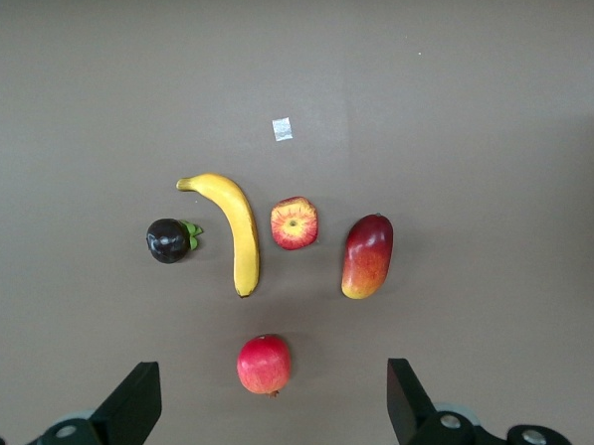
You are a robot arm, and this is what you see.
1. Were this image turned on its side clockwise, would the dark-red mango-like fruit at x=369, y=241 be shown below or above the long yellow banana?
Below.
2. If the robot finishes with the dark-red mango-like fruit at x=369, y=241 and moves on to the long yellow banana, is its sideways motion in the image to the left or right?
Left.
